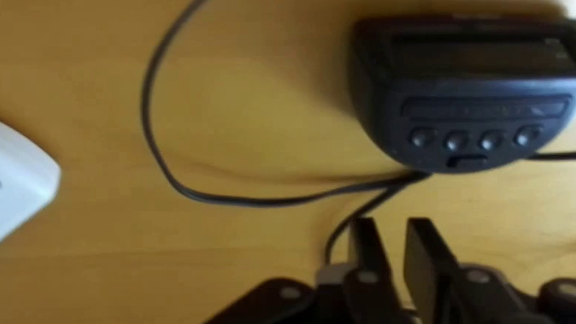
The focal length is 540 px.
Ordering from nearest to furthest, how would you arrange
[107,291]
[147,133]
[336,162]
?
[147,133], [336,162], [107,291]

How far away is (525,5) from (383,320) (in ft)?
0.593

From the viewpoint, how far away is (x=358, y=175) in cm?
28.3

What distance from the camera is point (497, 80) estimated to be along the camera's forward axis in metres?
0.205

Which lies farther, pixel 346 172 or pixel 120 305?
pixel 120 305

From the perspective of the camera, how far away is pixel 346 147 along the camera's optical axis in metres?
0.270

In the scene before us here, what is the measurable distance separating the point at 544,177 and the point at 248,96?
17.1cm

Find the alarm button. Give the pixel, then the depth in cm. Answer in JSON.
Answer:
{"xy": [491, 139], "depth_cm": 22.4}

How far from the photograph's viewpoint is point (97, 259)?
0.306 metres

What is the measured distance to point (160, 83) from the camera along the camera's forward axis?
0.238 metres

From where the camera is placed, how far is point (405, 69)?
0.667ft

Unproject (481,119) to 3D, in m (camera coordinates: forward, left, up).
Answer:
(0.215, -0.076, 0.017)

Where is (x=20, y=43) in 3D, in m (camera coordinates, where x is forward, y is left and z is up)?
(0.221, 0.107, 0.047)

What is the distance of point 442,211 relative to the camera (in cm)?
30.7

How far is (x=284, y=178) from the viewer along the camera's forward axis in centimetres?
27.9

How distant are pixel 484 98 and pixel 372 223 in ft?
0.261

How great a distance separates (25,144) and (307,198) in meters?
0.138

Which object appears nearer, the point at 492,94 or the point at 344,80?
the point at 492,94
